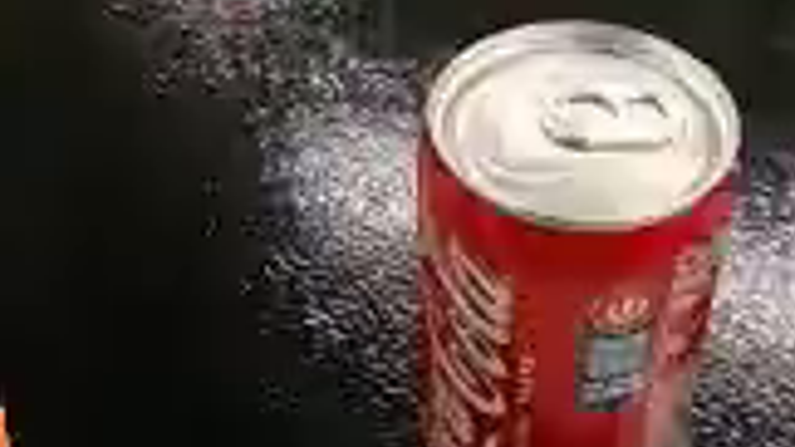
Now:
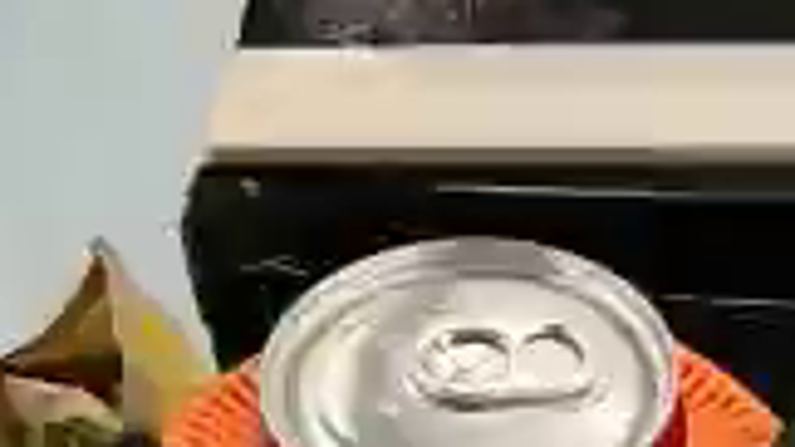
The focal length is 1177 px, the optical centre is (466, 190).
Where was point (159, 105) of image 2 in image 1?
out of view
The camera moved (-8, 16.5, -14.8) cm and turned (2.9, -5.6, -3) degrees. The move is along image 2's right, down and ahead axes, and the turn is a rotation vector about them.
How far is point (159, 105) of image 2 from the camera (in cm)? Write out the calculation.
Same point in image 1: out of view, so can't triangulate
Estimated depth ≈ 171.2 cm
